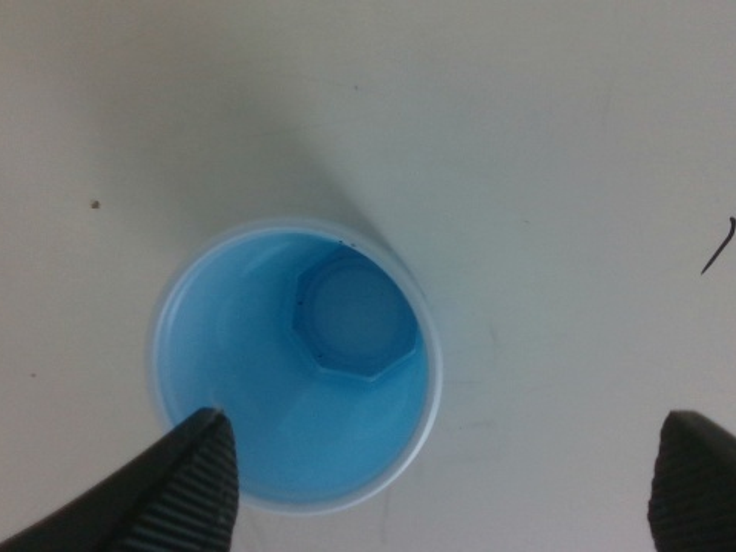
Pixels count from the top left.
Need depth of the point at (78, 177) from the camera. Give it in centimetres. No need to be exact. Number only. 26
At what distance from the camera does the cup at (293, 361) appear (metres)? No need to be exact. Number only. 0.24
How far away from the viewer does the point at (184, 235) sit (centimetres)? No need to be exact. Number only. 25
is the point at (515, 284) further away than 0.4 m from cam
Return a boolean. False
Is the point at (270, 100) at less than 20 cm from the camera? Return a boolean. False
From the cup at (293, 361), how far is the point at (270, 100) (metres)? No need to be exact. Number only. 0.09
